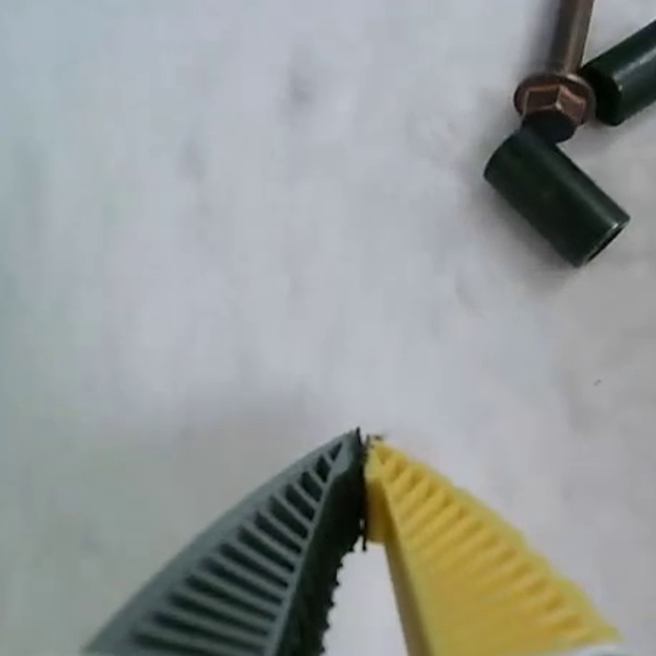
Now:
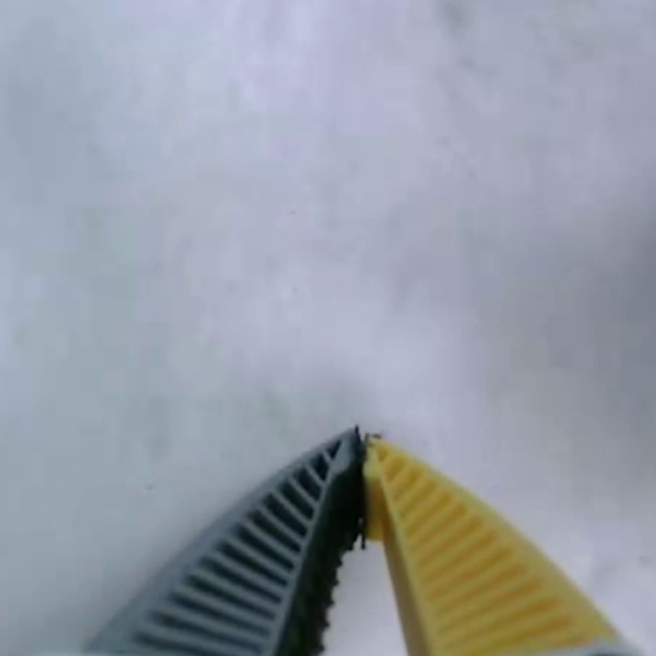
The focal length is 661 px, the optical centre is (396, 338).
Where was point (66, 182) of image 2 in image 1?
out of view
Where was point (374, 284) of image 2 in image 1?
[166, 409]
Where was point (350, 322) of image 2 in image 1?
[151, 448]
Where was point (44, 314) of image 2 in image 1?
out of view
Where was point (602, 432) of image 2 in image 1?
hidden
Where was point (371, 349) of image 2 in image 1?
[175, 467]
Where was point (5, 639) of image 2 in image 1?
out of view
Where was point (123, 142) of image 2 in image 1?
out of view
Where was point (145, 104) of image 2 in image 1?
out of view
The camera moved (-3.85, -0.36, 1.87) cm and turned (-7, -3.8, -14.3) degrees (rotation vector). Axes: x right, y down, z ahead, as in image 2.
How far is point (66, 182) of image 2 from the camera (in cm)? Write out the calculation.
Match in image 1: out of view, so can't triangulate
Depth ≈ 14.2 cm
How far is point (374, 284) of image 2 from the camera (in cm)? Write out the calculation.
Match in image 1: (166, 409)
Lens distortion: small
With the camera's turn undone = (166, 409) rotated by (7, 3.8, 14.3) degrees = (214, 276)
Shift in x = 214 − 374 = -160 px
Pixels from centre = 214 − 396 = -182 px
Depth = (focal length × move right − pixels from centre × move ahead) / shift = (661 × (-3.85) − (-182) × 1.87) / (-160) = (-2544.85 − (-340.34)) / (-160) = -2204.51 / (-160) = 13.8 cm
